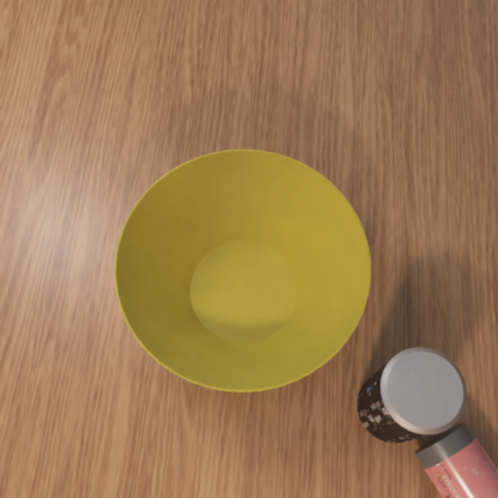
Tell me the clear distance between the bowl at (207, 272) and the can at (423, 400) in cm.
about 4 cm
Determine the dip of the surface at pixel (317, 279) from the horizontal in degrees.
about 54 degrees
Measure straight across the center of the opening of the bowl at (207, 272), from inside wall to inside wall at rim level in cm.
about 22 cm
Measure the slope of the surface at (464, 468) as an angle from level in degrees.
about 8 degrees
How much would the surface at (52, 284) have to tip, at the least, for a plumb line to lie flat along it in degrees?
about 90 degrees
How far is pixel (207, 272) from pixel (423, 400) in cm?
about 25 cm
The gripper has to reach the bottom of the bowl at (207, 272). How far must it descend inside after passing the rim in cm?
about 8 cm
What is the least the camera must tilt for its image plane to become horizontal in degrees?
about 21 degrees
